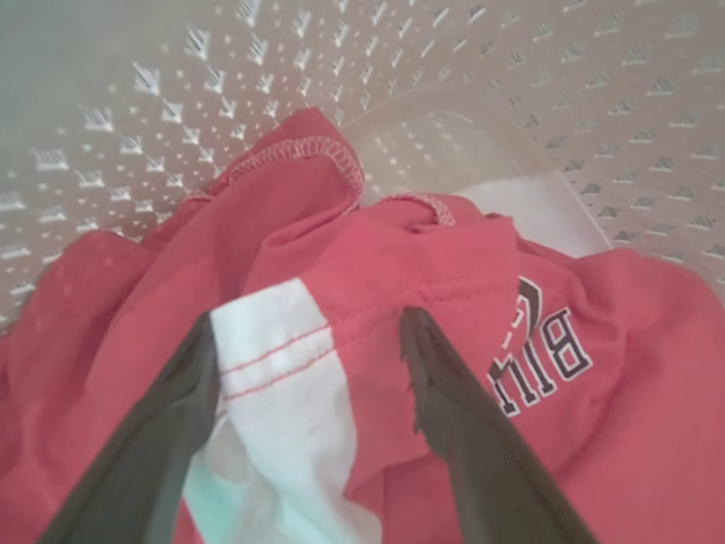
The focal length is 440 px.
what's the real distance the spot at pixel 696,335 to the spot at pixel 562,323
3.6 cm
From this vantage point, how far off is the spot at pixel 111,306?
11.5 cm
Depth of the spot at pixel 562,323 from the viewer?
13.1 cm
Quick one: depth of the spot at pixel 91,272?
11.3 cm
